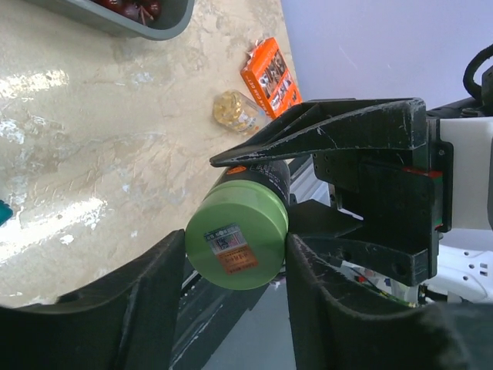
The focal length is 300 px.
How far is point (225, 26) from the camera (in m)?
0.453
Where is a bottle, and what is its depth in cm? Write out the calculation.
Pixel: (235, 111)
Endpoints: (229, 128), (249, 99)
Apparent span = √((249 - 229)² + (128 - 99)²) = 35 px
True span ≈ 4.9 cm
Distance = focal length · true span / apparent span = 300 · 4.9 / 35 = 42.0 cm
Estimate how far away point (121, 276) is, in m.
0.087
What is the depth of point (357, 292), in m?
0.075
